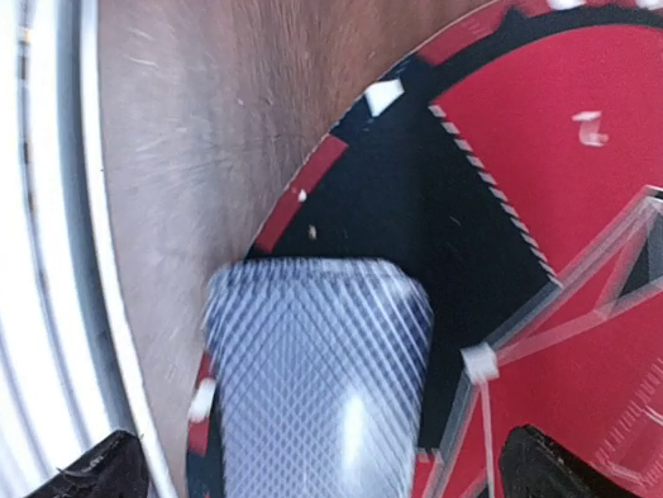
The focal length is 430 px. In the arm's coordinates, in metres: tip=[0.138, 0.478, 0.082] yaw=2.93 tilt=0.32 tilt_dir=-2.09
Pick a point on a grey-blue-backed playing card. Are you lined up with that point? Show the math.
Grey-blue-backed playing card: at (318, 392)
Going straight down, the gripper lands at: (312, 402)
Error right in the image ≈ 0.001 m
Error up in the image ≈ 0.003 m
Image right, in the arm's axes = (cos(yaw), sin(yaw)) = (cos(2.93), sin(2.93)) = (-0.978, 0.210)
Image up, in the arm's axes = (-sin(yaw), cos(yaw)) = (-0.210, -0.978)
Move = error right * image right + error up * image up = 0.001 * (-0.978, 0.210) + 0.003 * (-0.210, -0.978) = (-0.002, -0.003) m
New position = tip + move = (0.138, 0.478) + (-0.002, -0.003) = (0.136, 0.475) m
Length of the move = sqrt((-0.002)^2 + (-0.003)^2) = 0.004 m
Lined up (within 0.02 m)? 0.004 < 0.02, so yes
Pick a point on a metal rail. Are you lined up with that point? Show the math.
Metal rail: at (22, 247)
Going straight down, the gripper lands at: (312, 402)
Error right in the image ≈ -0.108 m
Error up in the image ≈ 0.045 m
Image right, in the arm's axes = (cos(yaw), sin(yaw)) = (cos(2.93), sin(2.93)) = (-0.978, 0.210)
Image up, in the arm's axes = (-sin(yaw), cos(yaw)) = (-0.210, -0.978)
Move = error right * image right + error up * image up = -0.108 * (-0.978, 0.210) + 0.045 * (-0.210, -0.978) = (0.096, -0.067) m
New position = tip + move = (0.138, 0.478) + (0.096, -0.067) = (0.234, 0.411) m
Length of the move = sqrt(0.096^2 + (-0.067)^2) = 0.117 m
Lined up (within 0.02 m)? 0.117 >= 0.02, so no
